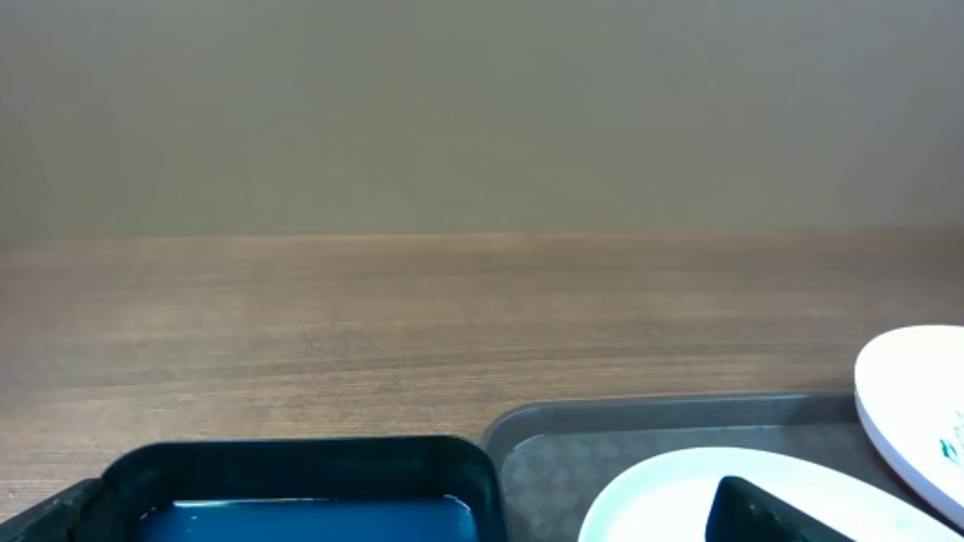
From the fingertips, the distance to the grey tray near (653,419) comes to 11.8 in.
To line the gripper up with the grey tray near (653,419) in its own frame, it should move 5.7 in right and 5.8 in down.
